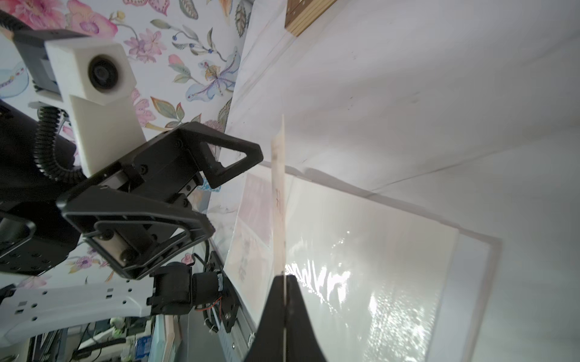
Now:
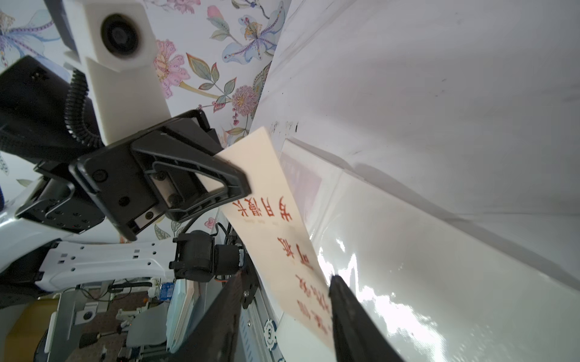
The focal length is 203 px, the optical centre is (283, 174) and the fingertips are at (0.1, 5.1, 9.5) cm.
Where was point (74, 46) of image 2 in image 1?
[56, 88]
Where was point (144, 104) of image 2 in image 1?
[123, 133]
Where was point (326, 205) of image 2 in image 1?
[286, 209]
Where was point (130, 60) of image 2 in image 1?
[112, 94]
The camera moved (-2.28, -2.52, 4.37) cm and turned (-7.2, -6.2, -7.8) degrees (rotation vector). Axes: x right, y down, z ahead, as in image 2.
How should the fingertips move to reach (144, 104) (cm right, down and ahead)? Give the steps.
Match in image 1: (123, 133)
Lens distortion: small, but non-square pixels can throw off triangulation
Estimated depth ≈ 13.8 cm
Right of the camera ≈ -9.5 cm
Down from the camera ≈ -4.4 cm
Offset = (right, down, depth) - fingertips = (-9.5, -4.4, 13.8) - (0.1, 5.1, 9.5) = (-9.6, -9.5, 4.3) cm
If I closed now, would that point be between the fingertips? no
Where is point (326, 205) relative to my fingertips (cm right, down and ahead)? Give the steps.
Match in image 1: (286, 209)
Lens distortion: small
Corrected for the turn = (286, 209) rotated by (7.2, 6.2, 7.8) degrees = (305, 185)
Disparity in x = 305 - 326 = -21 px
Pixels from centre = 305 - 283 = 22 px
Depth = (focal length × move right - pixels from centre × move ahead) / disparity = (203 × (-2.28) - 22 × 4.37) / (-21) = (-462.84 - 96.14) / (-21) = -558.98 / (-21) = 26.6 cm
Right of the camera ≈ 5.7 cm
Down from the camera ≈ 3.9 cm
Offset = (right, down, depth) - fingertips = (5.7, 3.9, 26.6) - (0.1, 5.1, 9.5) = (5.6, -1.2, 17.1) cm
If I closed now, would that point be between the fingertips? no
